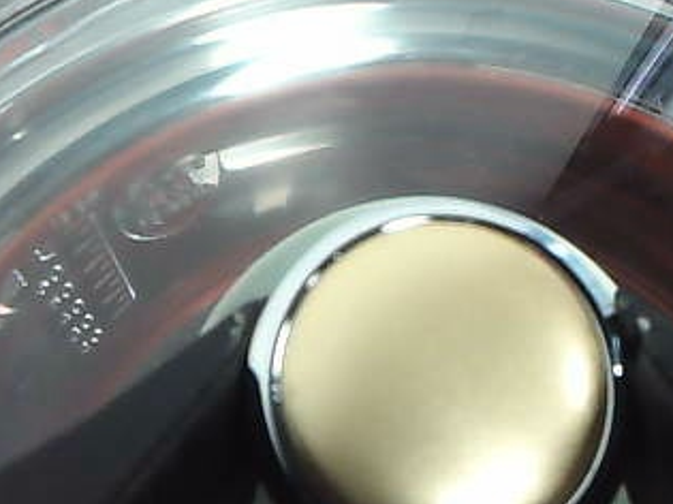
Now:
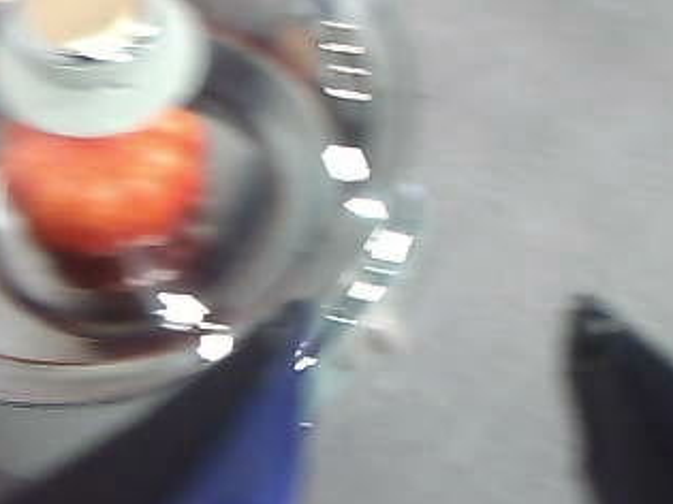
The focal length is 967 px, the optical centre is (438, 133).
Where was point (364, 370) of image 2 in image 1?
out of view
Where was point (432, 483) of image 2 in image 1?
out of view
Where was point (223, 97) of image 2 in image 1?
hidden
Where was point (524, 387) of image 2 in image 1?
out of view
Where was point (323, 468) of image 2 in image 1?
out of view
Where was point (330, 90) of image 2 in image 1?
out of view
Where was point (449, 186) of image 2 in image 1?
out of view
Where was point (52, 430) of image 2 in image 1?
out of view
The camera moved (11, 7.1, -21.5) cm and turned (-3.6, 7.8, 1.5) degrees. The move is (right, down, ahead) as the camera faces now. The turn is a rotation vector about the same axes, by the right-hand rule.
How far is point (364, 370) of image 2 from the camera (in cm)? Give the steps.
Same point in image 1: out of view, so can't triangulate
Depth ≈ 47.6 cm
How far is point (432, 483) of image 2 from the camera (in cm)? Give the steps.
Same point in image 1: out of view, so can't triangulate
Depth ≈ 45.5 cm
